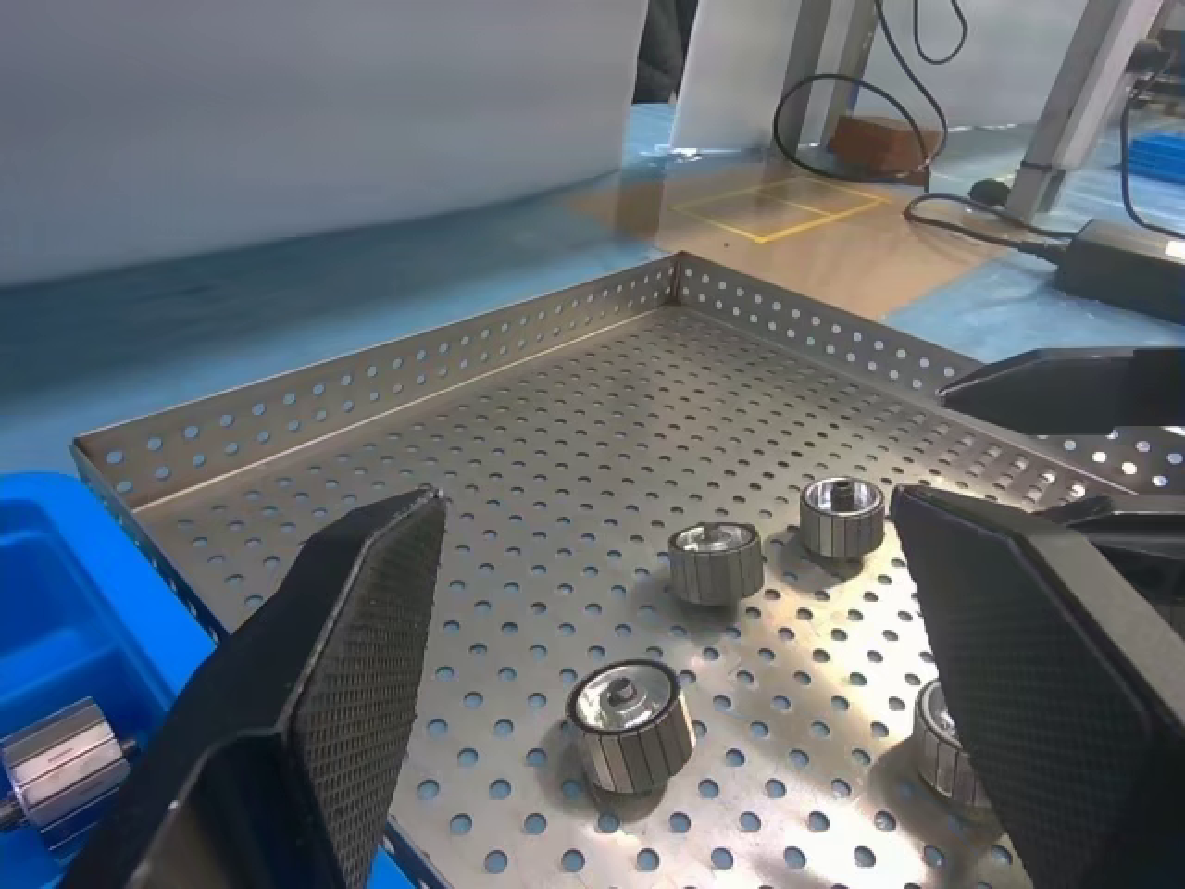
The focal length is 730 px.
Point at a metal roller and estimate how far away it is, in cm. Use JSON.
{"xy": [626, 708], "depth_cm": 21.8}
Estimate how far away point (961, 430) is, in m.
0.416
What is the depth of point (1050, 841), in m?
0.070
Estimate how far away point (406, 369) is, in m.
0.382
